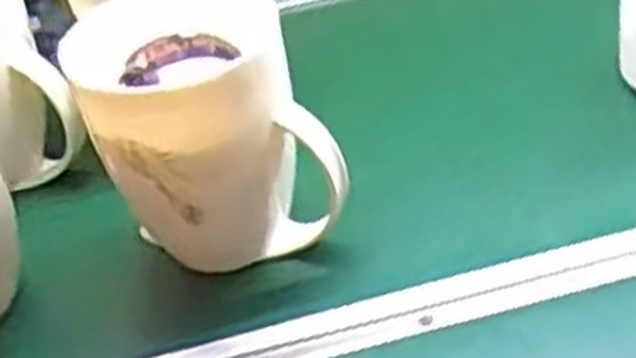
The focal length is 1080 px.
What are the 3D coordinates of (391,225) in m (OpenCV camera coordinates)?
(0.055, 0.035, 0.804)

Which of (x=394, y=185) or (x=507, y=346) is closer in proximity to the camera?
(x=507, y=346)

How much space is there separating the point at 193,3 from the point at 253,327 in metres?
0.22

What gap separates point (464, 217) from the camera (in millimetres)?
813

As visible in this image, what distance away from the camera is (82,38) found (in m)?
0.75

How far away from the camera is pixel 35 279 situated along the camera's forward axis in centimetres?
81.5

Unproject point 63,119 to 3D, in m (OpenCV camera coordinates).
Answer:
(-0.206, -0.049, 0.912)

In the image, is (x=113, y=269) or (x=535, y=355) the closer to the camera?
(x=535, y=355)

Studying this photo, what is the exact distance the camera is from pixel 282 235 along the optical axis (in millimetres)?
785

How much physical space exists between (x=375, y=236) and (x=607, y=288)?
0.593ft

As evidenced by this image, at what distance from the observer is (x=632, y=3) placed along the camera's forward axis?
2.702 ft

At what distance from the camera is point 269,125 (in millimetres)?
700

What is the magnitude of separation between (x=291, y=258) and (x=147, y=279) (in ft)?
0.35

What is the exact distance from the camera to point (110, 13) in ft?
2.37

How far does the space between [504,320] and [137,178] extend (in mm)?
261

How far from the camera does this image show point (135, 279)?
2.666 ft

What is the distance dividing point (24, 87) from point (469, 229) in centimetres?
36.2

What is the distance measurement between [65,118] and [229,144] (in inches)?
10.11

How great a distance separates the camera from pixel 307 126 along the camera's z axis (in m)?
0.71

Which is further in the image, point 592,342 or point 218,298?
point 218,298

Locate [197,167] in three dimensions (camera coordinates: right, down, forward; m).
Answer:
(-0.077, -0.007, 0.717)
